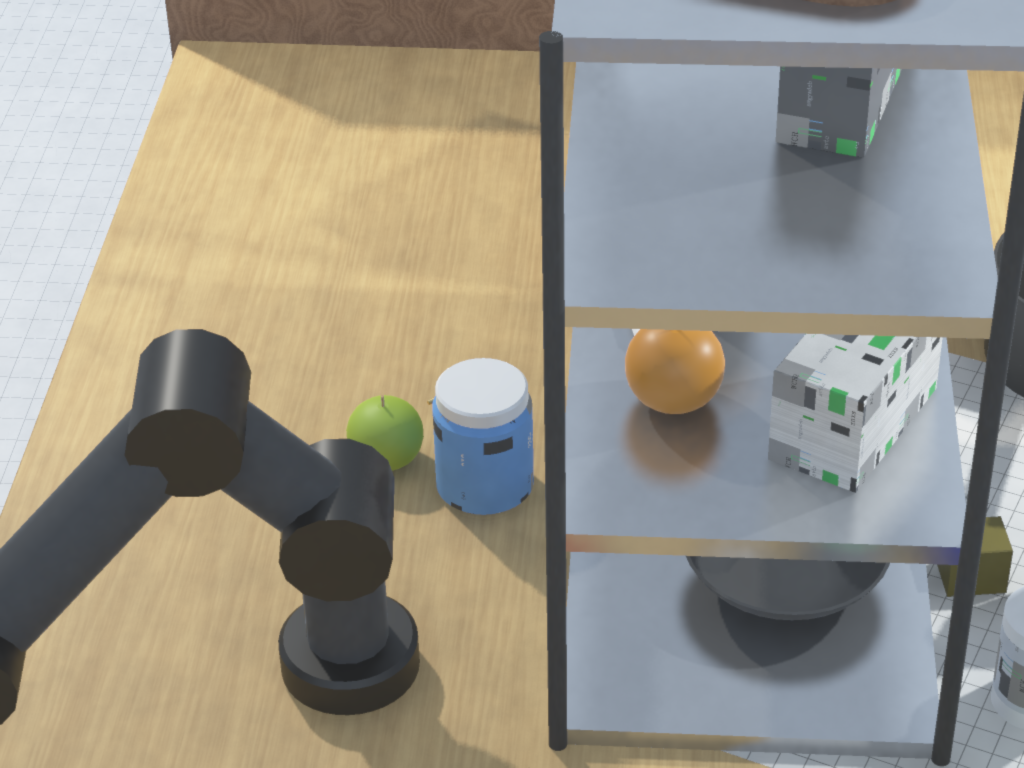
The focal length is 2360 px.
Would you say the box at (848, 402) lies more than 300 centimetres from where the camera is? No
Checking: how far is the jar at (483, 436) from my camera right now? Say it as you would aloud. One hundred eighty-three centimetres
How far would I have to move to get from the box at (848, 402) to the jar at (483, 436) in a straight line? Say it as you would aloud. Thirty-seven centimetres
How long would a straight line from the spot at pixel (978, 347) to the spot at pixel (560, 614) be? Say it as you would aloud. Sixty centimetres
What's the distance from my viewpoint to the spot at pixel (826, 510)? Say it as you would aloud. One hundred fifty-eight centimetres
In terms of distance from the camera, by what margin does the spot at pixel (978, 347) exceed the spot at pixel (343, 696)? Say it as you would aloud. Thirty-four centimetres
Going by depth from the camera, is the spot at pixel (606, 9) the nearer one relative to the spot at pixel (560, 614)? Yes
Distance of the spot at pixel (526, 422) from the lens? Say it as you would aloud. One hundred eighty-five centimetres
